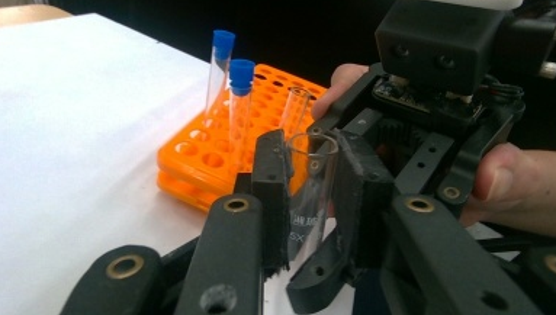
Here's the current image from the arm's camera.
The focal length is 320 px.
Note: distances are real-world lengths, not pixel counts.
* **straight-line distance the spot at (118,221) to the spot at (6,279):** 6.8 centimetres
* **straight-line distance the spot at (504,26) to the spot at (323,253):** 10.2 centimetres
* **straight-line distance the spot at (31,182) to the spot at (532,54):** 30.6 centimetres
* **the spot at (118,221) distance from viewpoint:** 22.9 centimetres
* **the spot at (31,182) observed depth:** 23.2 centimetres
* **camera-to-spot at (323,253) distance:** 9.5 centimetres
